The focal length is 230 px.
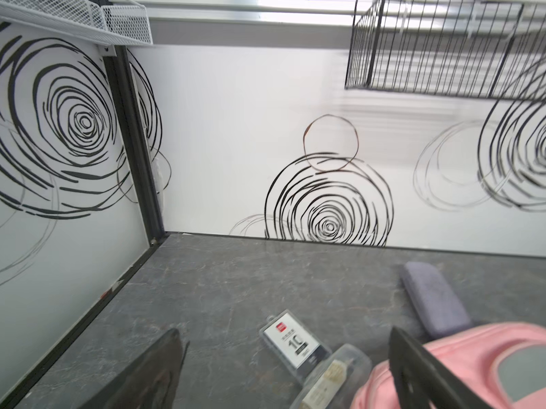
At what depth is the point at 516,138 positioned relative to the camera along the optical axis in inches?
17.53

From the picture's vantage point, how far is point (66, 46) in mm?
377

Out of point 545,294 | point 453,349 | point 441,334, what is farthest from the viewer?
point 545,294

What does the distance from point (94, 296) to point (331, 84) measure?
57.5cm

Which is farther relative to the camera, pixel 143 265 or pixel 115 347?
pixel 143 265

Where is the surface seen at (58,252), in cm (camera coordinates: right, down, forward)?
(-32.6, 6.8, 36.9)

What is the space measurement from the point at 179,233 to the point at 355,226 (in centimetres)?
43.1

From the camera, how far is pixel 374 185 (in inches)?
20.45

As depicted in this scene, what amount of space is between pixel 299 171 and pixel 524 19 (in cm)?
44.1

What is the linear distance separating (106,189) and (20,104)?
0.169m

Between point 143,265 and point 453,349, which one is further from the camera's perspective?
point 143,265

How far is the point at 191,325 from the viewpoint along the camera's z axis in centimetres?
34.5

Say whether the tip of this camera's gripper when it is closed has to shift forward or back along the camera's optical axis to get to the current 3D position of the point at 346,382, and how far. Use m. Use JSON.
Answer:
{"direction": "forward", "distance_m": 0.173}

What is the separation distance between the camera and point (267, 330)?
0.324 metres

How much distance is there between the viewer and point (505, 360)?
0.228 meters

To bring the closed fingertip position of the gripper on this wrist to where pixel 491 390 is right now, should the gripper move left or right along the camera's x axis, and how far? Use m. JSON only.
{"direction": "right", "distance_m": 0.213}

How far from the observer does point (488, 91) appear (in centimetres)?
40.8

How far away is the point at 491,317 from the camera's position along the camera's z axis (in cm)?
35.5

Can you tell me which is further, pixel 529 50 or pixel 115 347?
pixel 529 50

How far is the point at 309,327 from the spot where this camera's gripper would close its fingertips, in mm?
278

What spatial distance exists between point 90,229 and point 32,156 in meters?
0.135

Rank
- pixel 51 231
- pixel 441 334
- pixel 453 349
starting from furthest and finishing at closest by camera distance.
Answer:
pixel 51 231
pixel 441 334
pixel 453 349

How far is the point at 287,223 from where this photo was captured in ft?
1.891

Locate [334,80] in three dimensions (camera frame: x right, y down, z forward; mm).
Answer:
(126, -231, 453)

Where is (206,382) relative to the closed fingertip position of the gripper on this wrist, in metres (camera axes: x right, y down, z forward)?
(-0.084, 0.147, 0.183)

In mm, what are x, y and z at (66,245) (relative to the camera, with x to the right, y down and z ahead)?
(-324, 60, 381)

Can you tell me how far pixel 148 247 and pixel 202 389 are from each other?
0.385 m
